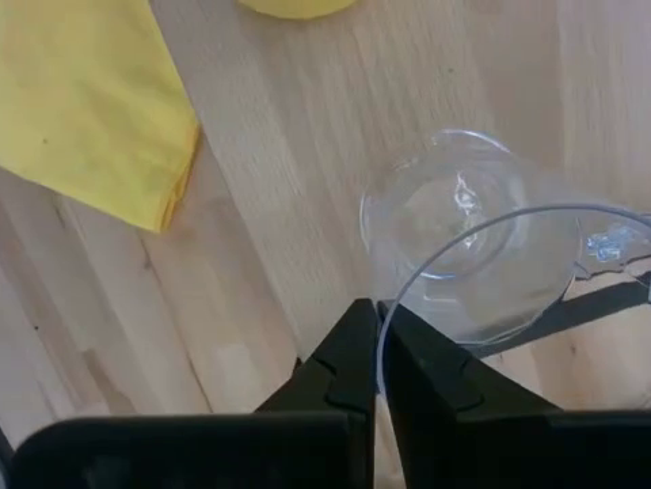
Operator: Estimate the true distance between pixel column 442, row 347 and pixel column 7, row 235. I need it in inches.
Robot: about 15.2 in
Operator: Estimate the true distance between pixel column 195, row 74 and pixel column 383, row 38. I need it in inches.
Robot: about 3.1 in
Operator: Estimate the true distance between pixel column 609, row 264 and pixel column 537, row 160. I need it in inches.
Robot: about 2.1 in
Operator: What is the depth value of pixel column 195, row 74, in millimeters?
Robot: about 183 mm
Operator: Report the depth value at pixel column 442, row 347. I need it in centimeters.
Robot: about 7.9 cm
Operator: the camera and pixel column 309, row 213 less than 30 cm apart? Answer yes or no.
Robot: yes
